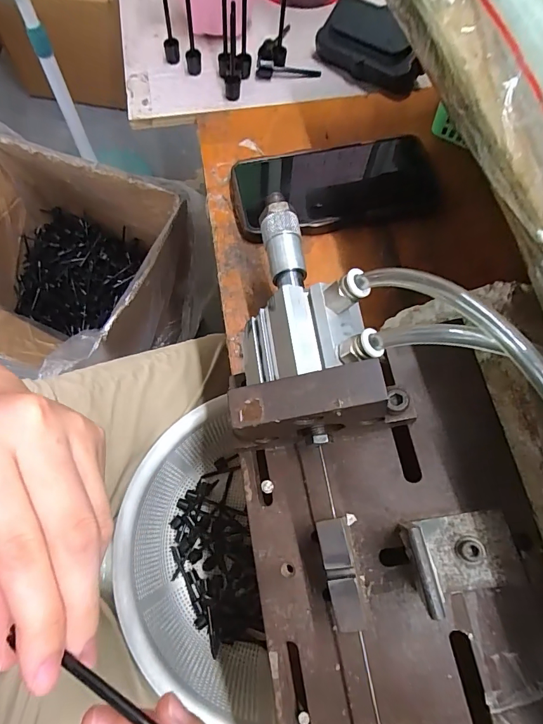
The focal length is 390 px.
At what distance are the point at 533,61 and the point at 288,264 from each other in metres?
0.130

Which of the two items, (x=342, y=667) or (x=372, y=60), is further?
(x=372, y=60)

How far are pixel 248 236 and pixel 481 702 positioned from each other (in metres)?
0.323

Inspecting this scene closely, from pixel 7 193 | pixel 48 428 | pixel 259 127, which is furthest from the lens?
pixel 7 193

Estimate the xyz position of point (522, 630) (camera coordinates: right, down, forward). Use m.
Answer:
(0.117, 0.129, 0.184)

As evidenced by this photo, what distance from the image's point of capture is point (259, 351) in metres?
0.230

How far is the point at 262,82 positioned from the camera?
40.9 cm

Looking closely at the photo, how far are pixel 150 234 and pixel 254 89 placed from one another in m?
0.539

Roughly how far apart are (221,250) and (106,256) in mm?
649

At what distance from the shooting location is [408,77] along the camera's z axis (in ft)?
1.276

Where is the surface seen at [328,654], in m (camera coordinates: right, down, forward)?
(0.029, 0.157, 0.195)

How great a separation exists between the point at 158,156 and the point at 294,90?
3.680 ft

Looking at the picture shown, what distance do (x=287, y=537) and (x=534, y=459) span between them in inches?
5.59

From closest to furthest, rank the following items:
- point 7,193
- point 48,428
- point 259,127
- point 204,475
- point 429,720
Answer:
1. point 48,428
2. point 429,720
3. point 259,127
4. point 204,475
5. point 7,193

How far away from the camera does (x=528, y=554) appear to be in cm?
19.5

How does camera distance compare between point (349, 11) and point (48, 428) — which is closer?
point (48, 428)

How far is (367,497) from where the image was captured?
0.715 ft

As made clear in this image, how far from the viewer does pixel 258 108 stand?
1.283 feet

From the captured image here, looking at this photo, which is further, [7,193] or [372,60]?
[7,193]

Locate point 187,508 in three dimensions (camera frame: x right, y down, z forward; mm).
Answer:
(-116, 200, 495)

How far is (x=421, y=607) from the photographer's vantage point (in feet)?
0.637

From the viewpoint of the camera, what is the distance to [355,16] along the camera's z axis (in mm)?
396

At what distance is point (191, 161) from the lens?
1.344m
